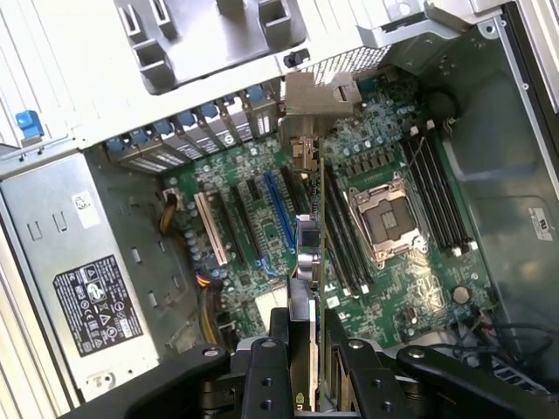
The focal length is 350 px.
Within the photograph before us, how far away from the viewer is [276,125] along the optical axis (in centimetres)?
37.2

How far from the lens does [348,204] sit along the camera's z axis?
1.310 feet

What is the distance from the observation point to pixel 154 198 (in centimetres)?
36.9

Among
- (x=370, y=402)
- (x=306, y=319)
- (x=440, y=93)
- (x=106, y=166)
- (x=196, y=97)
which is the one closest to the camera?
(x=370, y=402)

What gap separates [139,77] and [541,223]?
1.475 ft

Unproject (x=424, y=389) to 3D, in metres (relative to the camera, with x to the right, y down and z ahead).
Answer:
(0.043, 0.053, 0.102)

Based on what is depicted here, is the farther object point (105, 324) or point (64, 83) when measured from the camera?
point (64, 83)

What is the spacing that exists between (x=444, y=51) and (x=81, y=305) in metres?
0.363

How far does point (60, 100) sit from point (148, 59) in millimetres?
128

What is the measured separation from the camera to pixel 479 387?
0.296 ft

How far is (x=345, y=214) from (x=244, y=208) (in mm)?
116

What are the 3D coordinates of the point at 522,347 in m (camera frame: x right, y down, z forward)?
(0.279, 0.155, 0.393)

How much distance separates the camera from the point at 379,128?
0.401 meters

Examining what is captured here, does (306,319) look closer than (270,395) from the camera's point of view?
No

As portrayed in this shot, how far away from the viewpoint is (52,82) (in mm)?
414

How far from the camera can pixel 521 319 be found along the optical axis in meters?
0.378

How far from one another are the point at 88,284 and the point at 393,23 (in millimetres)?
308

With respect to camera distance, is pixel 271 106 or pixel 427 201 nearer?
pixel 271 106

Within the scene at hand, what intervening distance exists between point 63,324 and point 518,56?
1.293 feet

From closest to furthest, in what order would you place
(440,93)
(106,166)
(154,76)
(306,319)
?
1. (306,319)
2. (106,166)
3. (440,93)
4. (154,76)

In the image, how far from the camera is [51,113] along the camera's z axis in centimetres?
41.4

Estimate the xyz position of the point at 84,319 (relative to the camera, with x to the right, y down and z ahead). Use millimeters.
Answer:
(-146, 80, 256)

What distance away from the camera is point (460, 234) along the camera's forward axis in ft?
1.317
